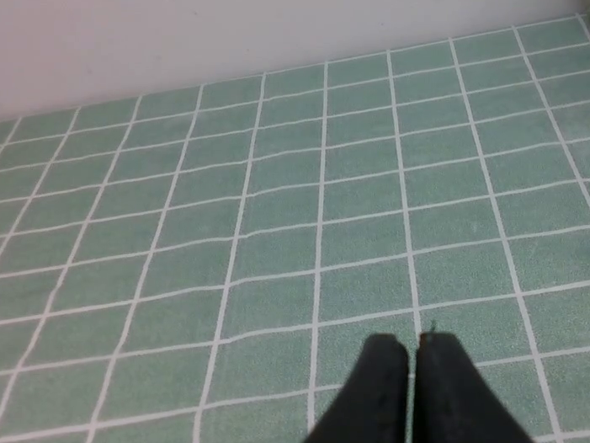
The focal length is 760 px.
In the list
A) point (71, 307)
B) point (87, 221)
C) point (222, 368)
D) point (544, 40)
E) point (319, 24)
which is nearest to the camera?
point (222, 368)

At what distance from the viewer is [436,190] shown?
40.7 centimetres

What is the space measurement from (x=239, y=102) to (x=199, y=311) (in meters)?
0.204

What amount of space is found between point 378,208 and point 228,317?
0.100 meters

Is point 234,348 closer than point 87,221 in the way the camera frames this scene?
Yes

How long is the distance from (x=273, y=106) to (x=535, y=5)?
0.666 ft

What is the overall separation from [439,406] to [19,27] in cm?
53.3

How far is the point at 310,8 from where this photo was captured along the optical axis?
536 mm

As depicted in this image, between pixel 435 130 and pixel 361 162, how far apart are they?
0.051m

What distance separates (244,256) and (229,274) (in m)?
0.014

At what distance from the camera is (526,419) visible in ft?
0.930

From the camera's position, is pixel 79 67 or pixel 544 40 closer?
pixel 544 40

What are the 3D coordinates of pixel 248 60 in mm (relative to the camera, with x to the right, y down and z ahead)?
(-34, -118, 563)

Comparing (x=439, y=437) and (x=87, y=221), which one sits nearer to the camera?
(x=439, y=437)

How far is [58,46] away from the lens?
0.563 metres

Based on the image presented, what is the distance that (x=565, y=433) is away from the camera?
0.901 feet

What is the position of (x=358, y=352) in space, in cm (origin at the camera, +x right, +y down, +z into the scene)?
(2.7, 5.7, 33.1)

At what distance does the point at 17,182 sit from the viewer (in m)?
0.518

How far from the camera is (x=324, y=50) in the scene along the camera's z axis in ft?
1.826

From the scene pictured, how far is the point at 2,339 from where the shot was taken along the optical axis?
15.55 inches

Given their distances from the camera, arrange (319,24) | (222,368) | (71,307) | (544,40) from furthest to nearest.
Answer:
(319,24) > (544,40) > (71,307) > (222,368)

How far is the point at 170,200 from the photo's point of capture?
460 millimetres

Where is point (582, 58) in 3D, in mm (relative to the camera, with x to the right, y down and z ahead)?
(189, -108, 481)
